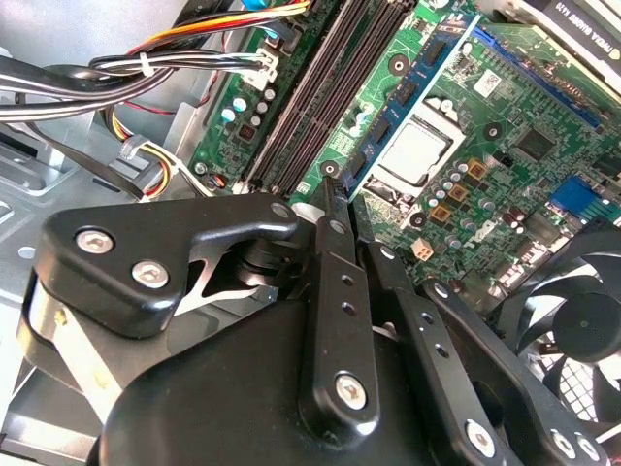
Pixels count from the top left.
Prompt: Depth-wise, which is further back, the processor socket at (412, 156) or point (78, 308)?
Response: the processor socket at (412, 156)

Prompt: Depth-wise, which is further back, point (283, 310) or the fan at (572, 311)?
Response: the fan at (572, 311)

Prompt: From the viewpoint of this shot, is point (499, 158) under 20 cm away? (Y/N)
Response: N

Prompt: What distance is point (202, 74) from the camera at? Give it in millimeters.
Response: 235 mm

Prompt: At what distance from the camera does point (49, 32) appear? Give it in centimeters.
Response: 22.6 cm

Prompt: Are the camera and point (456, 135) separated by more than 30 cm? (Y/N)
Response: N

